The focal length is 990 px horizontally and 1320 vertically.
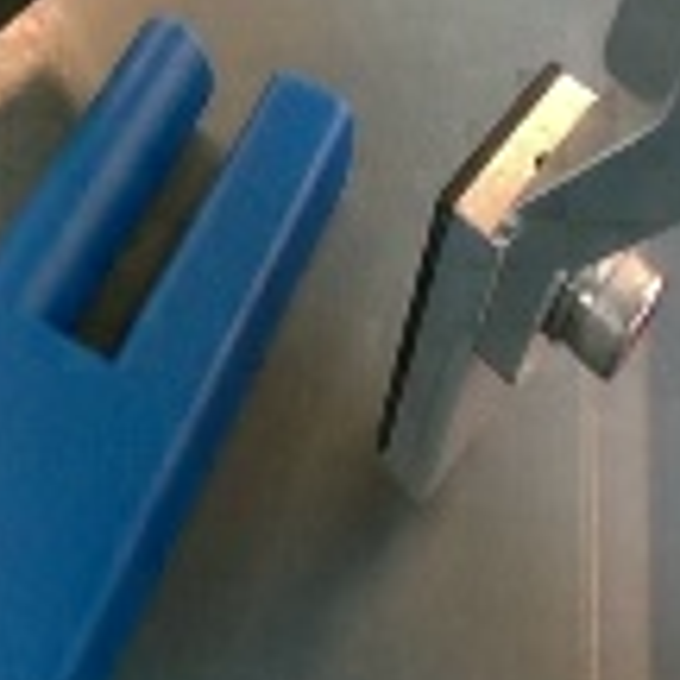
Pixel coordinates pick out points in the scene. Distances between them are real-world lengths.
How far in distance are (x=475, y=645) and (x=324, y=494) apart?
0.025m

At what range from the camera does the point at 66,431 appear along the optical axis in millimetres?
120

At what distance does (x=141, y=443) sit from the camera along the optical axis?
121 millimetres

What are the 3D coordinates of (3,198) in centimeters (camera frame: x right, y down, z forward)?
(-5.5, -1.8, 15.6)

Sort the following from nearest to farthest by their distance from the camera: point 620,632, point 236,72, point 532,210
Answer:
point 532,210
point 620,632
point 236,72

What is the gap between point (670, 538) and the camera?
0.473 feet

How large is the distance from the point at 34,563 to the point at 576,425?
0.263 feet

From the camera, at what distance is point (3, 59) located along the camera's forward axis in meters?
0.171

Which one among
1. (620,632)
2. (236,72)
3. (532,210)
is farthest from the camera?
(236,72)

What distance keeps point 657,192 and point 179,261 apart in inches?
2.41

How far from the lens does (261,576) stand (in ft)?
0.434

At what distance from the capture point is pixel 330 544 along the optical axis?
136 mm

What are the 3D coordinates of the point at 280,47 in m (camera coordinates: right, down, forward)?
(-0.011, -0.040, 0.181)

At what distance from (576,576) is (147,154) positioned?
75 mm

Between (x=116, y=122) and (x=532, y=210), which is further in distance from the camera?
(x=116, y=122)

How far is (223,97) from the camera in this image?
173mm

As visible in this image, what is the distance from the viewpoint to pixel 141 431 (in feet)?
0.399

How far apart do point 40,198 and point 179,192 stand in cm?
2.9

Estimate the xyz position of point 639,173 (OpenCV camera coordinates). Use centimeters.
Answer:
(2.9, -1.2, 10.5)

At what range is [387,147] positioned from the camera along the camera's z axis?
17.2 cm

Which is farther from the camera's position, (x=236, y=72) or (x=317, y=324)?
(x=236, y=72)

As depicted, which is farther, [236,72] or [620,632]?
[236,72]

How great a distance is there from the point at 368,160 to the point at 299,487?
0.050 metres
